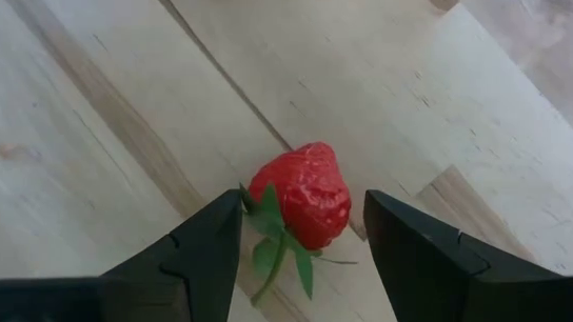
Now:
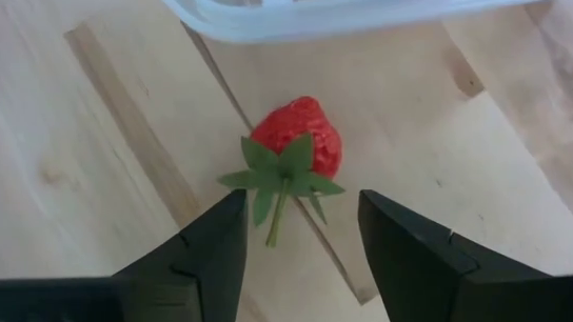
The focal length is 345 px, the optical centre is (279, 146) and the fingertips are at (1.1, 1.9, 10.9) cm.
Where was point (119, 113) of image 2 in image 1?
[77, 74]
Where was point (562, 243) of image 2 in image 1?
[559, 150]
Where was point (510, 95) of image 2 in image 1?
[485, 4]
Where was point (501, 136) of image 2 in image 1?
[482, 47]
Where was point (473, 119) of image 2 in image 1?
[450, 34]
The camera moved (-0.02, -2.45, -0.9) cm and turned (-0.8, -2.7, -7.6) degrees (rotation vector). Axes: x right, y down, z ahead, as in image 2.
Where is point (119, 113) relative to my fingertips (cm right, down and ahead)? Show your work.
Same point in image 1: (77, 74)
Lens distortion: small
With the camera's turn undone = (77, 74) rotated by (0.8, 2.7, 7.6) degrees = (109, 46)
Disparity in y = 46 - 113 = -67 px
Pixels from centre = 46 - 146 = -100 px
Depth = (focal length * move down - pixels from centre * move ahead) / disparity = (345 * (-2.45) - (-100) * (-0.9)) / (-67) = (-845.25 - 90) / (-67) = -935.25 / (-67) = 14.0 cm
Right of the camera = (x - centre x) * depth / focal length = (119 - 279) * 14.0 / 345 = -6.5 cm
Down from the camera = (y - centre y) * depth / focal length = (113 - 146) * 14.0 / 345 = -1.3 cm
Offset = (right, down, depth) - fingertips = (-6.5, -1.3, 14.0) - (1.1, 1.9, 10.9) = (-7.6, -3.2, 3.1) cm
Is that point where the fingertips would close? no
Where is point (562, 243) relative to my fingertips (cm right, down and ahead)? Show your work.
Same point in image 1: (559, 150)
Lens distortion: small
With the camera's turn undone = (559, 150) rotated by (0.8, 2.7, 7.6) degrees = (584, 185)
Disparity in y = 185 - 243 = -58 px
Pixels from centre = 185 - 146 = 39 px
Depth = (focal length * move down - pixels from centre * move ahead) / disparity = (345 * (-2.45) - 39 * (-0.9)) / (-58) = (-845.25 - (-35.1)) / (-58) = -810.15 / (-58) = 14.0 cm
Right of the camera ~ 11.7 cm
Down from the camera ~ 4.0 cm
Offset = (right, down, depth) - fingertips = (11.7, 4.0, 14.0) - (1.1, 1.9, 10.9) = (10.6, 2.1, 3.1) cm
Is that point where the fingertips would close? no
